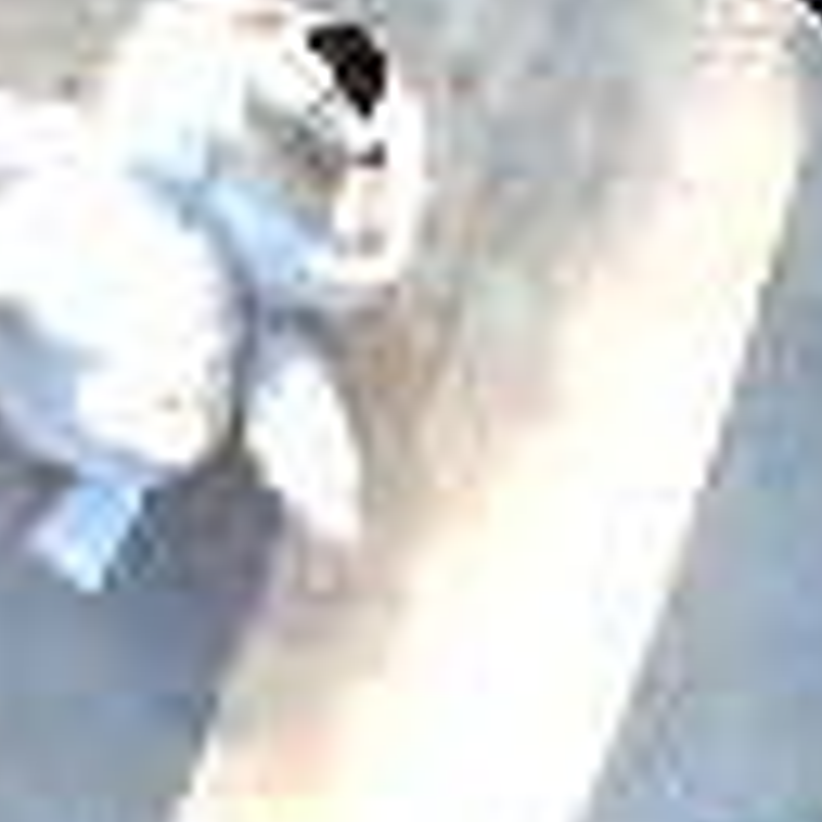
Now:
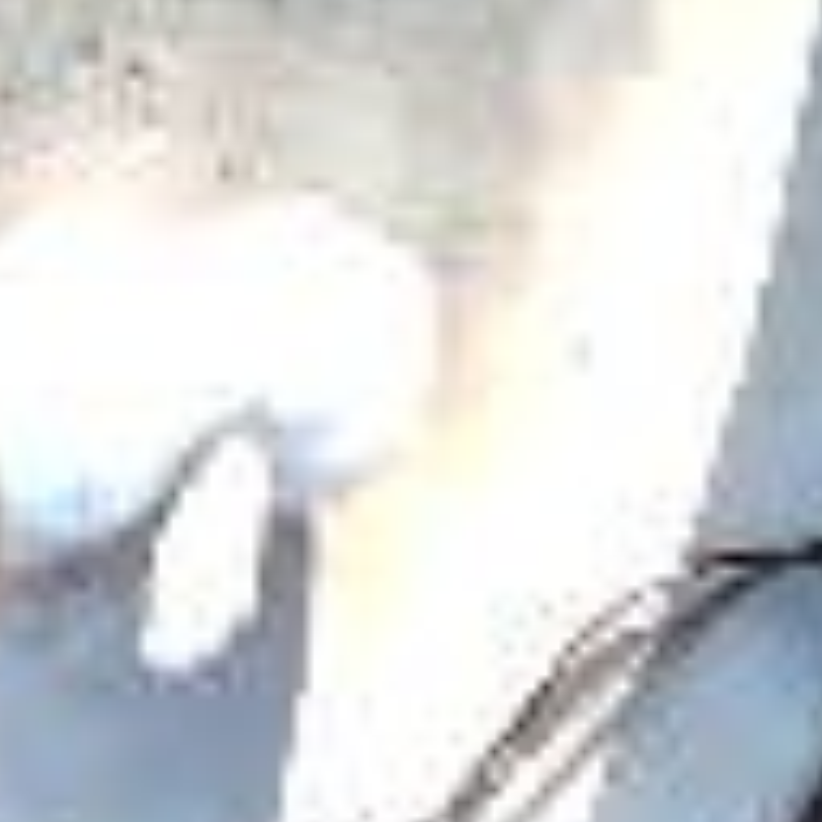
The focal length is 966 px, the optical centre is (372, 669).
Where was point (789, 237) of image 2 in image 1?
[681, 594]
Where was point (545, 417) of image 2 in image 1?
[404, 781]
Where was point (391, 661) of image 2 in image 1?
out of view
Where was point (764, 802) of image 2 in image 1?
out of view
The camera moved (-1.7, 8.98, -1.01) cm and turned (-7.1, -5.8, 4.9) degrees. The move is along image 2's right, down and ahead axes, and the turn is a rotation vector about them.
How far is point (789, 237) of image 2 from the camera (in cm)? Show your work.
In image 1: (681, 594)
Lens distortion: too large to triangulate
Depth by eye ≈ 35.3 cm
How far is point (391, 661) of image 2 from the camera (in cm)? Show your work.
In image 1: out of view, so can't triangulate
Depth by eye ≈ 37.6 cm
